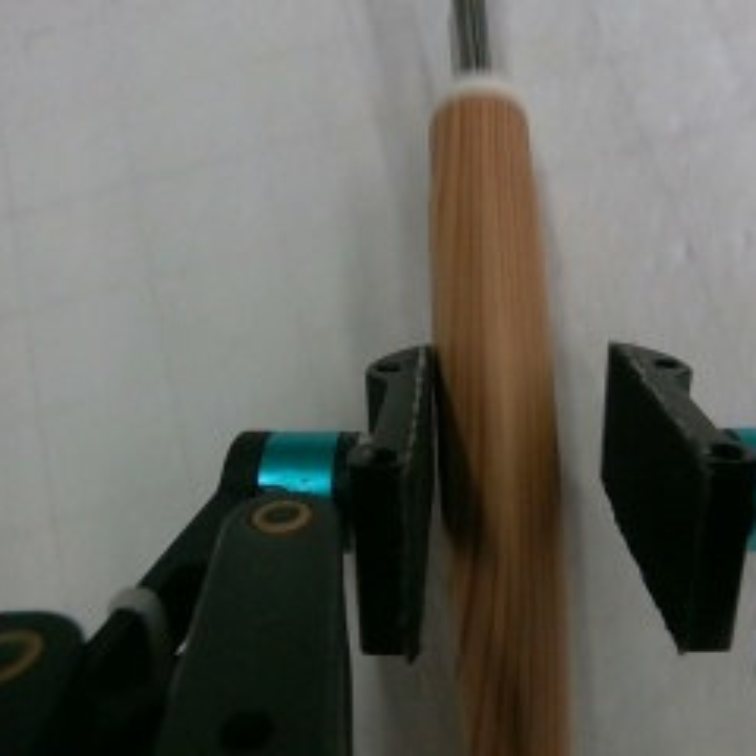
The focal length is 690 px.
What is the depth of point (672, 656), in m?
0.106
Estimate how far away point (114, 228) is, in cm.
12.6
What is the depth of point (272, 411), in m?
0.117
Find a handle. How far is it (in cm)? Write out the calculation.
Pixel: (489, 285)
Edges: (440, 421), (554, 415)
Apparent size = sqrt((554 - 440)^2 + (421 - 415)^2) = 114 px
Actual size: about 1.5 cm
Distance from the camera = focal length * actual size / apparent size = 690 * 1.5 / 114 = 9.1 cm
